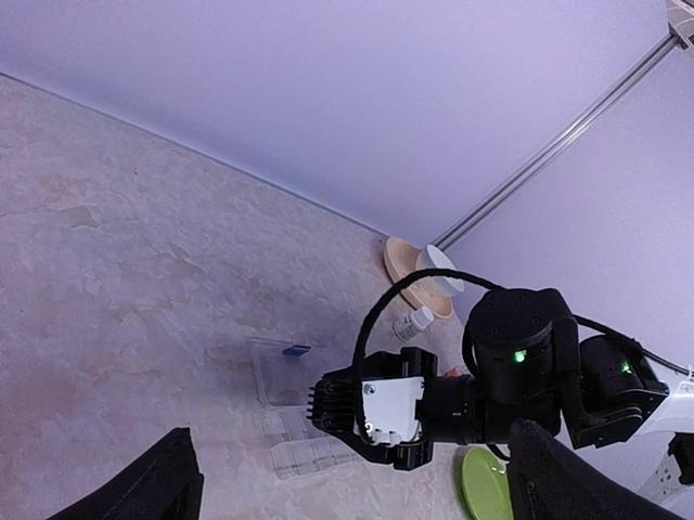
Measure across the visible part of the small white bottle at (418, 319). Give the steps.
Real size ≈ 6.5 cm
Edges: (396, 334), (431, 312)
Apparent size = √((431 - 396)² + (334 - 312)²) = 41 px
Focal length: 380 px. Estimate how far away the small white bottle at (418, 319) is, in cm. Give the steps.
Distance from the camera = focal length · real size / apparent size = 380 · 6.5 / 41 = 60.2 cm
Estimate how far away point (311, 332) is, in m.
0.454
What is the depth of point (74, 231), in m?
0.287
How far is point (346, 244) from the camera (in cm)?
67.6
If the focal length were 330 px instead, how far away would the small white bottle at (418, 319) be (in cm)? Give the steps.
Distance from the camera = focal length · real size / apparent size = 330 · 6.5 / 41 = 52.3 cm
